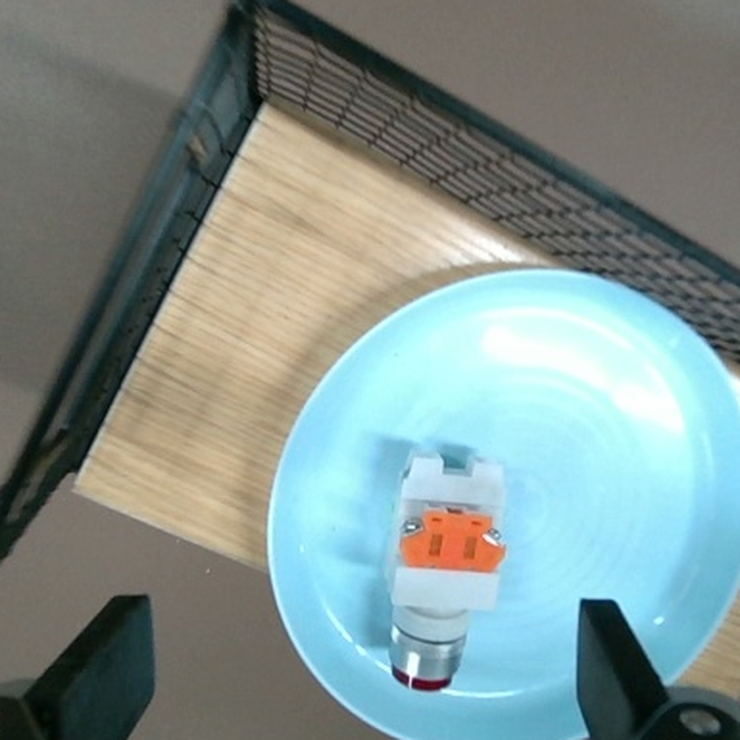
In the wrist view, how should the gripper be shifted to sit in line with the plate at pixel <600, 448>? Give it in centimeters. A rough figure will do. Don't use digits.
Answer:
Right: eight centimetres; up: two centimetres
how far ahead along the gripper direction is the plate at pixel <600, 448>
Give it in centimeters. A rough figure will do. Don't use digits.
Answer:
Twelve centimetres
